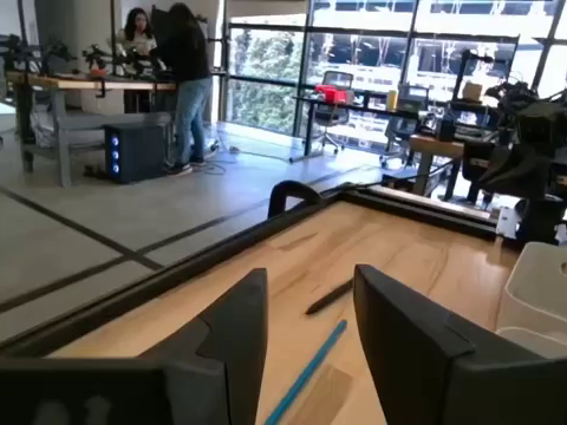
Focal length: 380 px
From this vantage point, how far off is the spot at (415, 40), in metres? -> 4.253 m
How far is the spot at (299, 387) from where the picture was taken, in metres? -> 0.317 m
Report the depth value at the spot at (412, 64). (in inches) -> 170.0 in
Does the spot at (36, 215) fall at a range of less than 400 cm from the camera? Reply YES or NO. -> YES
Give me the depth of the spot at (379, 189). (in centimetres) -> 88.8 cm
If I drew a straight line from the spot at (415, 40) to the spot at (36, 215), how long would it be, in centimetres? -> 406.6 cm
